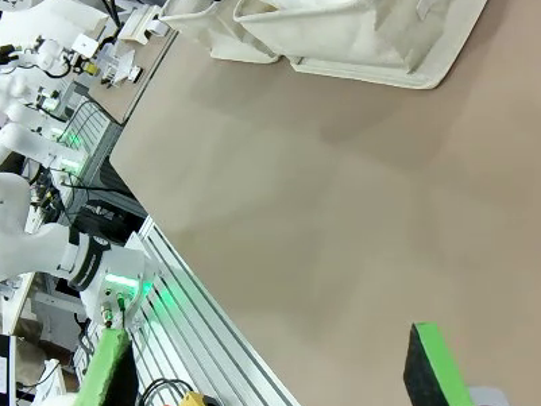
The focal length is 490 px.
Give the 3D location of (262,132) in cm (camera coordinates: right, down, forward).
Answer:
(-1.1, -9.7, 66.9)

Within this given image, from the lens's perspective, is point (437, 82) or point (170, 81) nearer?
point (437, 82)

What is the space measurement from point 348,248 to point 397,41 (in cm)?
20.1

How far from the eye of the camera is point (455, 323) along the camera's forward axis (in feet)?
1.136

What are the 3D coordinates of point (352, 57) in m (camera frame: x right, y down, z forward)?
(0.085, -0.151, 0.485)

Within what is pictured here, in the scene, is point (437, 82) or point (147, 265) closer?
point (437, 82)

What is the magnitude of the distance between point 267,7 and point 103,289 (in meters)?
0.724

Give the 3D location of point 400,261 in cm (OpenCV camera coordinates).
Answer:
(11.2, 5.0, 41.1)

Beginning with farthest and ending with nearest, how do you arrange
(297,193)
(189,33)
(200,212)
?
(189,33), (200,212), (297,193)

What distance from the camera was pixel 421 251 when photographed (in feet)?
1.303

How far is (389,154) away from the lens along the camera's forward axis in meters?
0.472

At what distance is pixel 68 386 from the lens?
1.213 metres

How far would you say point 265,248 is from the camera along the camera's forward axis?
0.561 m

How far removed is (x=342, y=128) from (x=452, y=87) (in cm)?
14.2

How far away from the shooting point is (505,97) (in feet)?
1.277

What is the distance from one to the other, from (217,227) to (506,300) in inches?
16.43

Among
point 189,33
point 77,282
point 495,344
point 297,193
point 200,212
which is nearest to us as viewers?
point 495,344

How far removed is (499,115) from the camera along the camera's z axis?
0.387 meters

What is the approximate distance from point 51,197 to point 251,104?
1816 millimetres

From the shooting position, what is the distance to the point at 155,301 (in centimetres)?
102.8

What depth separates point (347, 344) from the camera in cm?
41.5

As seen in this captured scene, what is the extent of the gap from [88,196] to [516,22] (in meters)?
2.037
